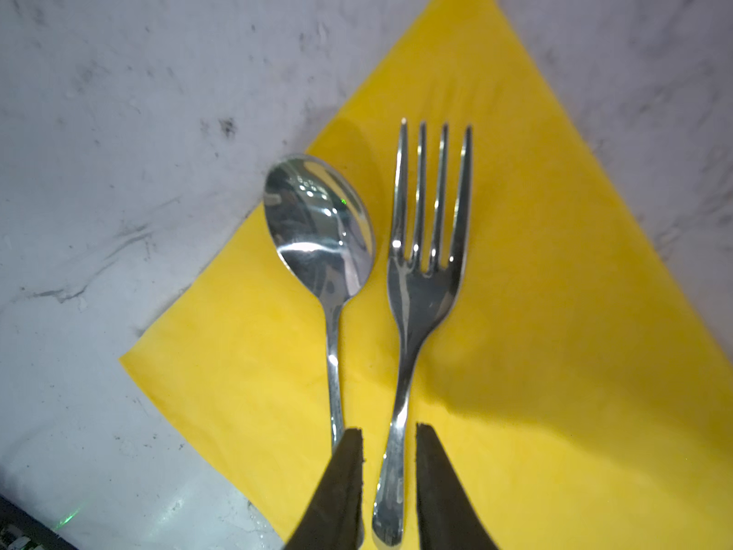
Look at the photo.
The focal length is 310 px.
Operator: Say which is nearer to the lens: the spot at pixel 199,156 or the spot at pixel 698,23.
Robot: The spot at pixel 698,23
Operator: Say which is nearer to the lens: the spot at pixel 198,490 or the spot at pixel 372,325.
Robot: The spot at pixel 372,325
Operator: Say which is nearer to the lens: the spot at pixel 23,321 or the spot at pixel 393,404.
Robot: The spot at pixel 393,404
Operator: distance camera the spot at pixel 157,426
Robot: 7.3 in
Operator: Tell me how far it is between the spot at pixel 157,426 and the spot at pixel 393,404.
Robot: 5.9 in
